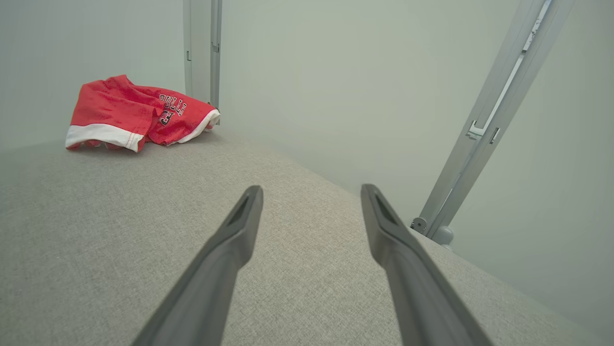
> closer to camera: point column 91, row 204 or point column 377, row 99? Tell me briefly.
Point column 91, row 204 is the nearer one.
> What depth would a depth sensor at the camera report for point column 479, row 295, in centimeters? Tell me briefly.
Approximately 27.5 centimetres.
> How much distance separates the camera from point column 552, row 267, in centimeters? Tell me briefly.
The depth is 50.0 centimetres.
